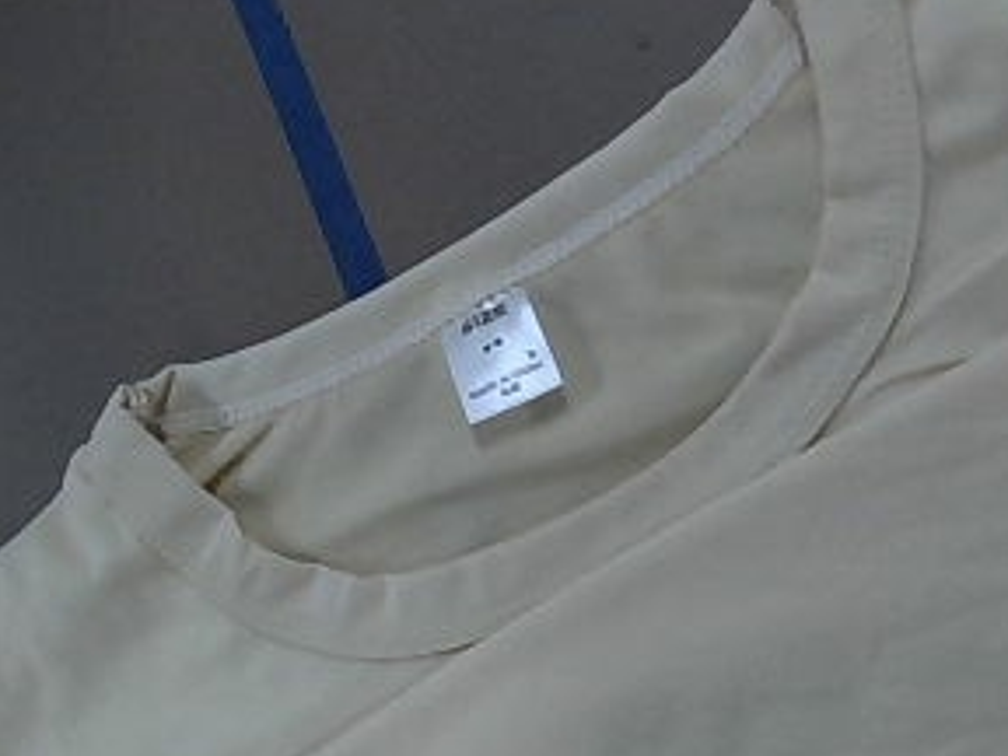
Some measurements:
In this picture, how far from the camera is the neck label (inches)? Digits only.
13.0

How much jaw opening does the neck label require (inches)? Digits only.
0.8

